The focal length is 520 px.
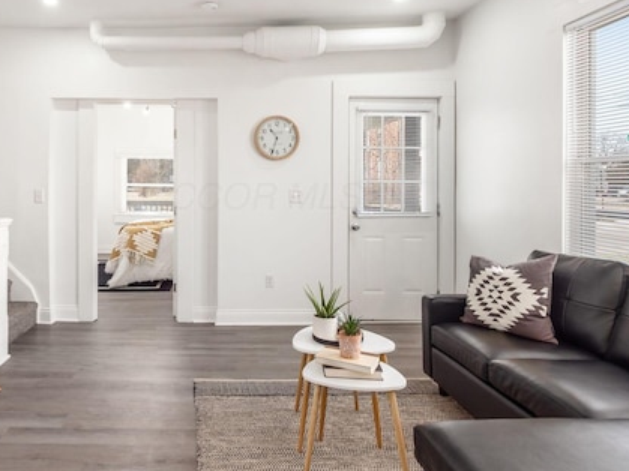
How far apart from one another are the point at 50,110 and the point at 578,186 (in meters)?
4.09

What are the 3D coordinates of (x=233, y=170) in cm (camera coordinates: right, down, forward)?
(-72, -58, 449)

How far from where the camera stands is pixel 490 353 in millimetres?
2539

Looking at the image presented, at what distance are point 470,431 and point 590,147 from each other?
212cm

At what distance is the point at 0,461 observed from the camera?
7.23 feet

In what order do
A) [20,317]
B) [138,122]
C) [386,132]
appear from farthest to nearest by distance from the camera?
[138,122]
[386,132]
[20,317]

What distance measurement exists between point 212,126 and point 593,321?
3.25 metres

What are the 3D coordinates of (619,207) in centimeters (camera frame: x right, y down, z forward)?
(161, -16, 293)

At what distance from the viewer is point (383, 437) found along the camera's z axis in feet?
8.44

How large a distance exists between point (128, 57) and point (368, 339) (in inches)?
130

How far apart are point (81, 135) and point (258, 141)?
5.22ft

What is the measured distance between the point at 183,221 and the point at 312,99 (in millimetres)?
1571

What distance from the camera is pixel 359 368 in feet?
6.96

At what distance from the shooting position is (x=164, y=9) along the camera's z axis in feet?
12.9

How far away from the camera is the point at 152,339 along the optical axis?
404 centimetres

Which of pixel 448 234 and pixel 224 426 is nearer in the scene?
pixel 224 426

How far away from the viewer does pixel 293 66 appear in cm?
446

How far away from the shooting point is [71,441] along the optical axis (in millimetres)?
2400

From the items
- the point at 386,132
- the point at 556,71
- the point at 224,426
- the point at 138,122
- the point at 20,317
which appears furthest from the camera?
the point at 138,122

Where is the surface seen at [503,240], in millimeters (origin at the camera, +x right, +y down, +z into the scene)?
(1362, 25, 3948)

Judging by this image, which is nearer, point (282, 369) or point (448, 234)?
point (282, 369)

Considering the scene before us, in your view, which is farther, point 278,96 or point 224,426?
point 278,96

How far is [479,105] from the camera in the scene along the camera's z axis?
4.21m
